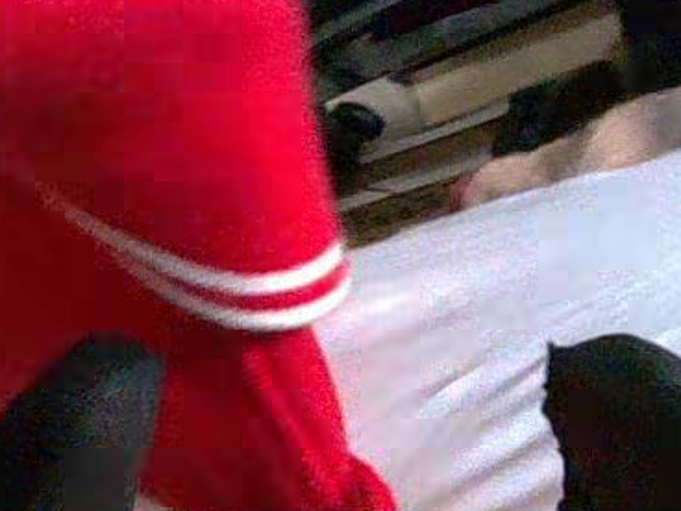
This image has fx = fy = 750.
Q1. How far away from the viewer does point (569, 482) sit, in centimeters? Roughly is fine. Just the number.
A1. 10

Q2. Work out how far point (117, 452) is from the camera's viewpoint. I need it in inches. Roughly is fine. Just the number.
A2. 3

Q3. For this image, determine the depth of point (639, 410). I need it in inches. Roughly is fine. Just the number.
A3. 3

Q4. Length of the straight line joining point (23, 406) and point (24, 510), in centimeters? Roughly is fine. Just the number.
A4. 2

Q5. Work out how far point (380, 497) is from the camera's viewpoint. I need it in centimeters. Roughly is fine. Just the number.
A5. 19

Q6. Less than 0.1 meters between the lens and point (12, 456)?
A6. Yes

